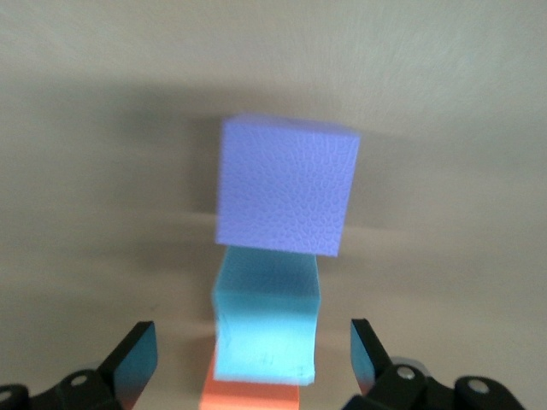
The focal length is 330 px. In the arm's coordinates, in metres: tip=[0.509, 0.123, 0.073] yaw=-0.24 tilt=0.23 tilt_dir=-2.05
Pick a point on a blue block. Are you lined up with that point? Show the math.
Blue block: at (265, 321)
Going straight down, the gripper lands at: (256, 310)
Offset right in the picture ≈ 0.005 m
Offset up in the picture ≈ -0.006 m
Picture right, in the arm's axes = (cos(yaw), sin(yaw)) = (cos(-0.24), sin(-0.24)) = (0.971, -0.238)
Picture up, in the arm's axes = (-sin(yaw), cos(yaw)) = (0.238, 0.971)
Move = offset right * picture right + offset up * picture up = 0.005 * (0.971, -0.238) + (-0.006) * (0.238, 0.971) = (0.003, -0.007) m
Goal = tip + move = (0.509, 0.123) + (0.003, -0.007) = (0.512, 0.116) m
Length of the move = sqrt(0.003^2 + (-0.007)^2) = 0.008 m
Lined up (within 0.02 m)? 0.008 < 0.02, so yes
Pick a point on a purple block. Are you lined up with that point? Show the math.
Purple block: at (286, 188)
Going straight down, the gripper lands at: (256, 310)
Offset right in the picture ≈ 0.016 m
Offset up in the picture ≈ 0.068 m
Picture right, in the arm's axes = (cos(yaw), sin(yaw)) = (cos(-0.24), sin(-0.24)) = (0.971, -0.238)
Picture up, in the arm's axes = (-sin(yaw), cos(yaw)) = (0.238, 0.971)
Move = offset right * picture right + offset up * picture up = 0.016 * (0.971, -0.238) + 0.068 * (0.238, 0.971) = (0.032, 0.062) m
Goal = tip + move = (0.509, 0.123) + (0.032, 0.062) = (0.541, 0.185) m
Length of the move = sqrt(0.032^2 + 0.062^2) = 0.070 m
Lined up (within 0.02 m)? 0.070 >= 0.02, so no
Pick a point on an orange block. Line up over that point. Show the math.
Orange block: at (253, 395)
Going straight down, the gripper lands at: (256, 310)
Offset right in the picture ≈ -0.006 m
Offset up in the picture ≈ -0.073 m
Picture right, in the arm's axes = (cos(yaw), sin(yaw)) = (cos(-0.24), sin(-0.24)) = (0.971, -0.238)
Picture up, in the arm's axes = (-sin(yaw), cos(yaw)) = (0.238, 0.971)
Move = offset right * picture right + offset up * picture up = -0.006 * (0.971, -0.238) + (-0.073) * (0.238, 0.971) = (-0.023, -0.069) m
Goal = tip + move = (0.509, 0.123) + (-0.023, -0.069) = (0.486, 0.054) m
Length of the move = sqrt((-0.023)^2 + (-0.069)^2) = 0.073 m
Lined up before moving (within 0.02 m)? 0.073 >= 0.02, so no
